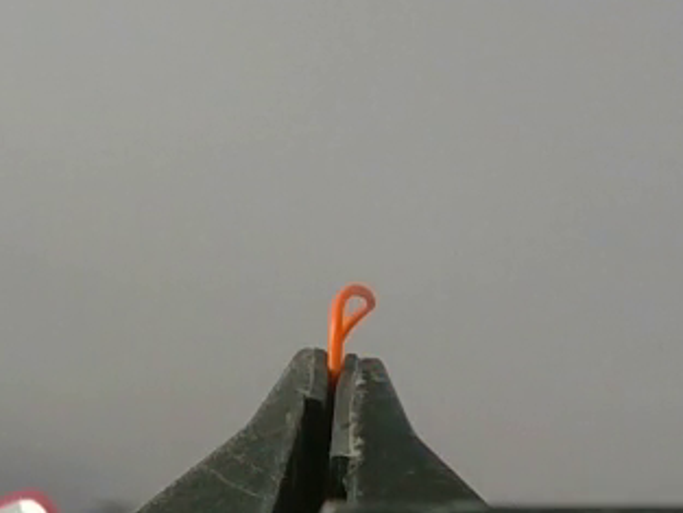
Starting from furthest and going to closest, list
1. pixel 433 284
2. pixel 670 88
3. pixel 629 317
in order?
pixel 433 284 > pixel 629 317 > pixel 670 88

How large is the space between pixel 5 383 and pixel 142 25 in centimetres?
36.7

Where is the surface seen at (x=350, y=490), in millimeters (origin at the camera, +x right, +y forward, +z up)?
(1, 91, -22)

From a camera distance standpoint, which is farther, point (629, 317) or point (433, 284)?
point (433, 284)

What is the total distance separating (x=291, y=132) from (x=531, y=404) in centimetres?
21.1

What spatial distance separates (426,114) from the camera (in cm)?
46.3

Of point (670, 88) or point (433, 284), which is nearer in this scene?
point (670, 88)

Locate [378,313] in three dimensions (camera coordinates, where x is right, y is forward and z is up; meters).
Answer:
(0.022, 0.553, -0.033)

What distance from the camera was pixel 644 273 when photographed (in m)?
0.469

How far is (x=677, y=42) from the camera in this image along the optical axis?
0.395m

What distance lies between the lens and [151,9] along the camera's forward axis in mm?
486

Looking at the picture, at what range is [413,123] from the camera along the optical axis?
18.39 inches

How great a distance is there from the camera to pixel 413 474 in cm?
9.3

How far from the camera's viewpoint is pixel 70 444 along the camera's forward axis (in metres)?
0.759

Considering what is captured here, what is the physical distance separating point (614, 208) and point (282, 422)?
0.371 m

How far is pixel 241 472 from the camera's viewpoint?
0.096 meters

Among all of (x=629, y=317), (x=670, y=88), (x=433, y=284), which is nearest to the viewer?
(x=670, y=88)

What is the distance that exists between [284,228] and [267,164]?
0.041 m

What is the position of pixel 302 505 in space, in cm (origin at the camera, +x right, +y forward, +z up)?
(-0.4, 8.7, -2.3)

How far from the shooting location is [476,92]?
17.51 inches

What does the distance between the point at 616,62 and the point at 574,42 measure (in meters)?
0.020

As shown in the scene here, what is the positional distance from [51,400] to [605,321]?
17.28 inches
